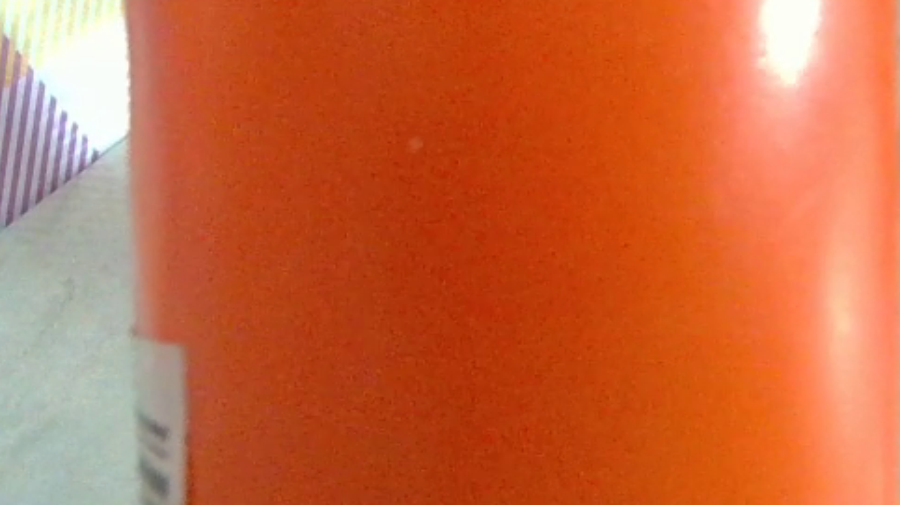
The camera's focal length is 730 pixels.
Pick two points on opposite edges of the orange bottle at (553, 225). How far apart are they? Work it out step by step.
Physical size ≈ 5.7 cm
Opposite edges: (138, 225), (897, 225)
Apparent size = 897 - 138 = 759 px
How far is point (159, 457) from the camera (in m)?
0.054
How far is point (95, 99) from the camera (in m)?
0.572
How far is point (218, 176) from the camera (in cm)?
4.9
